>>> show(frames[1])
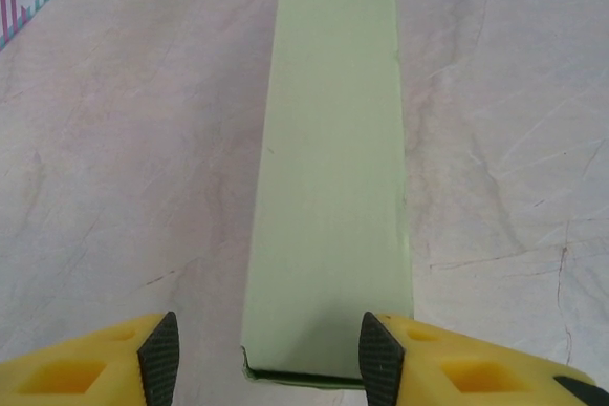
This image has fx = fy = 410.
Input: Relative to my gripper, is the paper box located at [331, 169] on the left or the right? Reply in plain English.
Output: Should be right.
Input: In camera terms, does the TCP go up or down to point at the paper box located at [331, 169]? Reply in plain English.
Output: Should be up.
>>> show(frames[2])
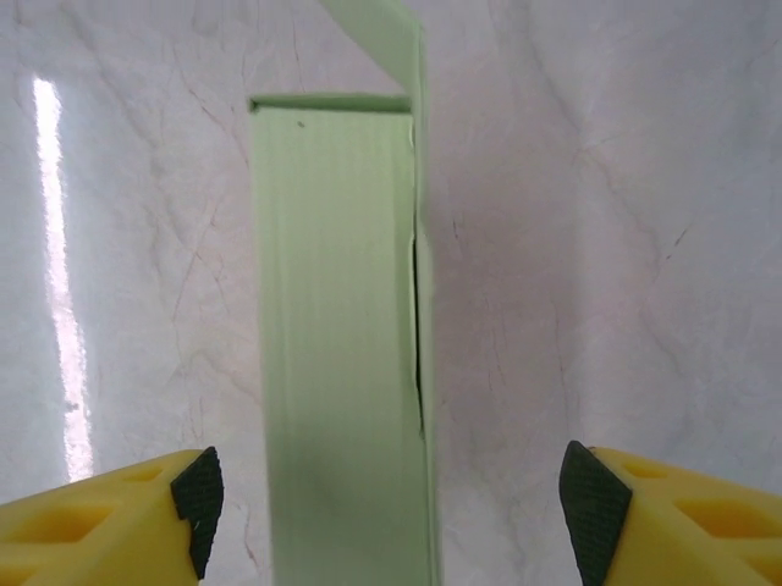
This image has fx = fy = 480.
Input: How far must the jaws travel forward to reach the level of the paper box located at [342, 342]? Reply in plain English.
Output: Still 3.0 centimeters.
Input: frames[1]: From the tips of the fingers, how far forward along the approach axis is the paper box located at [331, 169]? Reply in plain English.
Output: It's 3.6 centimeters.
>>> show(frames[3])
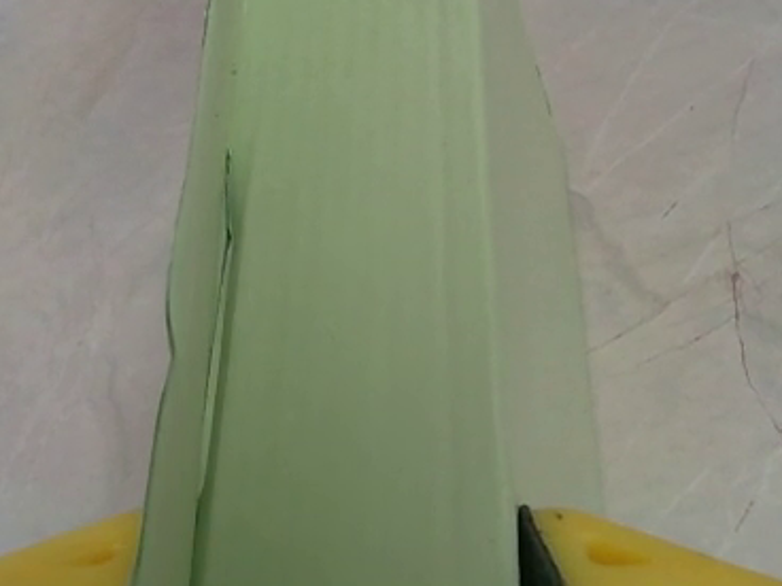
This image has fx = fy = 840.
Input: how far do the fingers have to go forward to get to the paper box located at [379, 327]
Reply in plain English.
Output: 1.3 centimeters along the approach axis.
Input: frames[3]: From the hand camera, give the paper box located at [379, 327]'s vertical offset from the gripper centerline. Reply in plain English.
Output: Should be 2.3 centimeters up.
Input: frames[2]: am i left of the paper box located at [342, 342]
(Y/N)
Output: N.
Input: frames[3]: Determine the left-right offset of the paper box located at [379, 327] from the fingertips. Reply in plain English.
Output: About 0.3 centimeters right.
